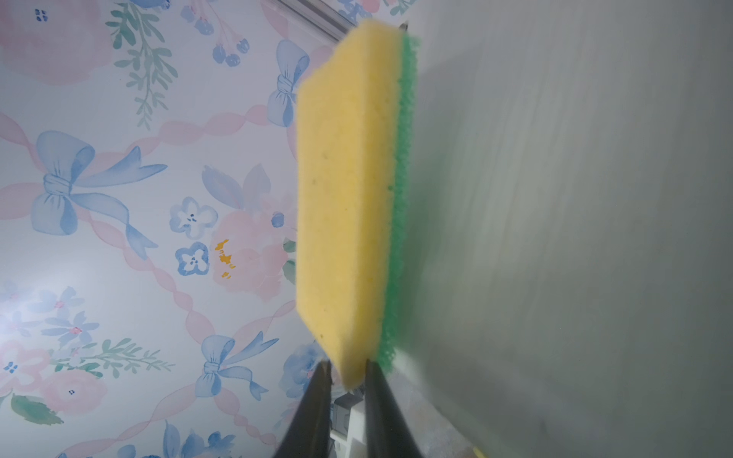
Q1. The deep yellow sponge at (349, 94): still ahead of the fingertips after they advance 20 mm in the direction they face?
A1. Yes.

